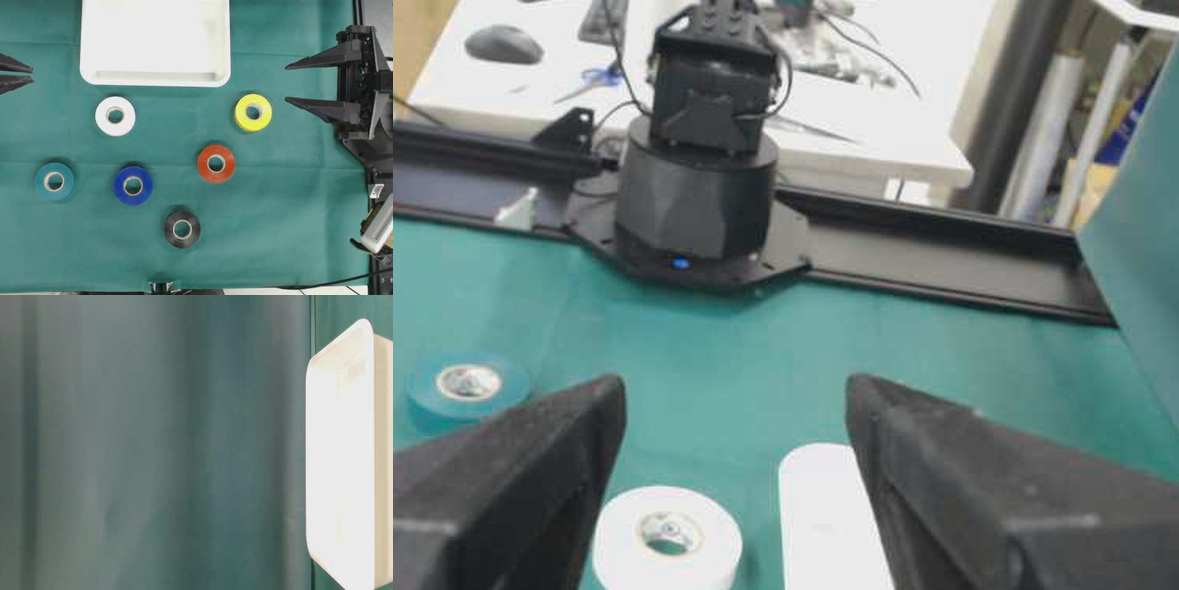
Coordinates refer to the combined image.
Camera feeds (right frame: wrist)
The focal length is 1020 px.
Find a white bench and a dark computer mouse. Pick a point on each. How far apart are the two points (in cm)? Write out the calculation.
White bench: pixel (869, 129), depth ~ 133.6 cm
Dark computer mouse: pixel (503, 43), depth ~ 133.5 cm
Difference in the image plane ~ 49.2 cm
Depth difference = 133.6 - 133.5 = 0.1 cm
Total distance = sqrt(difference in the image plane**2 + depth difference**2) = sqrt(49.2**2 + 0.1**2) = 49.2 cm
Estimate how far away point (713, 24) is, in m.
0.74
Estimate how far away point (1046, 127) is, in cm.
296.9
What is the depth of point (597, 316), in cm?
74.2
